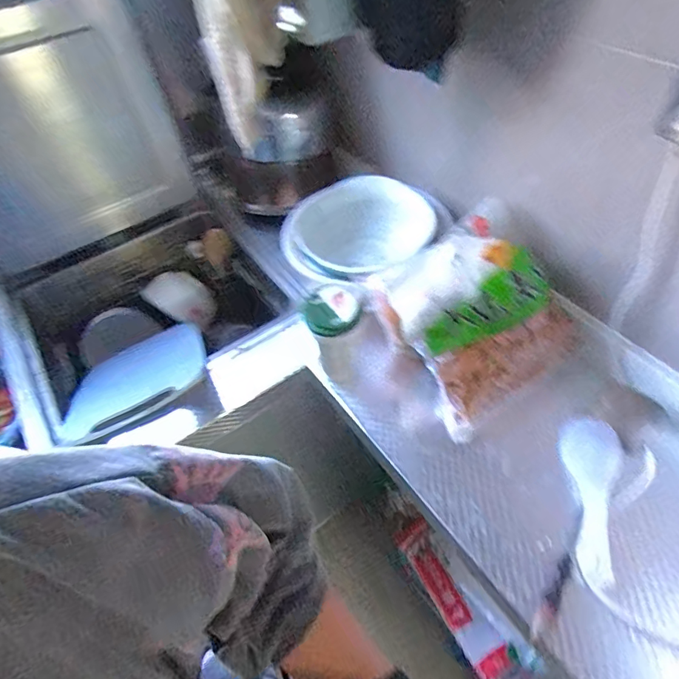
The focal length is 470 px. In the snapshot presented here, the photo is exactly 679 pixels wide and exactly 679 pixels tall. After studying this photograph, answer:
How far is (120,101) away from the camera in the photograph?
0.94 m

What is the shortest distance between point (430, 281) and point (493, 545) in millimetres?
332

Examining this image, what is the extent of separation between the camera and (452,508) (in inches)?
23.27

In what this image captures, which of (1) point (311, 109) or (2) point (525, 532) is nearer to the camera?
(2) point (525, 532)

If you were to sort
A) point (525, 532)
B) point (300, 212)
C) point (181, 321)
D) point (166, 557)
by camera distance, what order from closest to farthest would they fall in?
point (166, 557)
point (525, 532)
point (300, 212)
point (181, 321)

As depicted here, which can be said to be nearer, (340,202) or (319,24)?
(319,24)

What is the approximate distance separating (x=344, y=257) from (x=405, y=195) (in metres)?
0.16

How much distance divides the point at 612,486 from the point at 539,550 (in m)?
0.14

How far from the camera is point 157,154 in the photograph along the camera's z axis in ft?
3.31

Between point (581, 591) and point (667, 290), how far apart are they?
47.9 centimetres

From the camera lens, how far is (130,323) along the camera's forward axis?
3.306ft

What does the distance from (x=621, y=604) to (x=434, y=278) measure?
1.397ft

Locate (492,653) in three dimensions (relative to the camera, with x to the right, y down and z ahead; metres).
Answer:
(0.286, 0.586, 0.871)

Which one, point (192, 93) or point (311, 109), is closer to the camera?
point (311, 109)

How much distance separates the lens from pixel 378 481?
1138mm

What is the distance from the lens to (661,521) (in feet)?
1.85

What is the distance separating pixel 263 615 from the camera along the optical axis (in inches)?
12.06

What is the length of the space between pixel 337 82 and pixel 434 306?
1.501 feet

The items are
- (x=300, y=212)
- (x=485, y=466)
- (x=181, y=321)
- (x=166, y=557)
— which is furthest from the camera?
(x=181, y=321)

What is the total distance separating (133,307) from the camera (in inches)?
40.28

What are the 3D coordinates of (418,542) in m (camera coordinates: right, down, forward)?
(0.175, 0.449, 1.036)

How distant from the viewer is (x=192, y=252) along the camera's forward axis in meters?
1.11

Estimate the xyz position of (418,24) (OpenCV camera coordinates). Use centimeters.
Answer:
(10.6, -42.1, 62.2)
